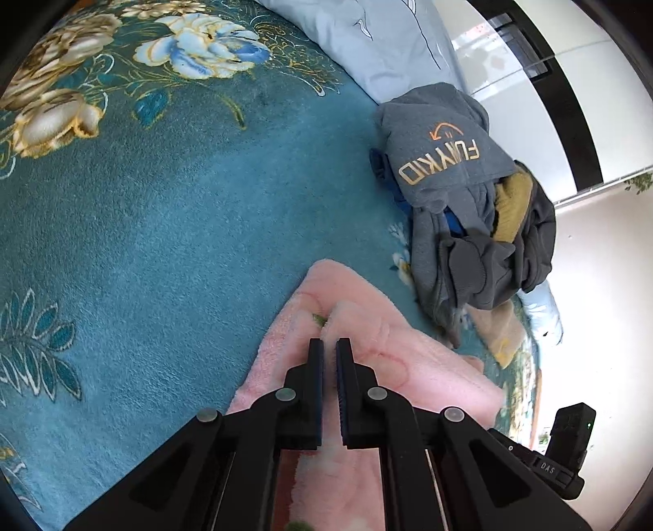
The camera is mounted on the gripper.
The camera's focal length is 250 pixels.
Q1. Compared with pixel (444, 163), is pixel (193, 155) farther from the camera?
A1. No.

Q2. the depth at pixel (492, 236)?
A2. 33.1 centimeters.

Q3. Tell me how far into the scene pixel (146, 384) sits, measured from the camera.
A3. 10.9 centimeters.

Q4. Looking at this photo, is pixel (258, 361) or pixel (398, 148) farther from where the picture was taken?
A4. Pixel (398, 148).

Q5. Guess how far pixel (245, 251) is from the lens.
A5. 17.2 centimeters.

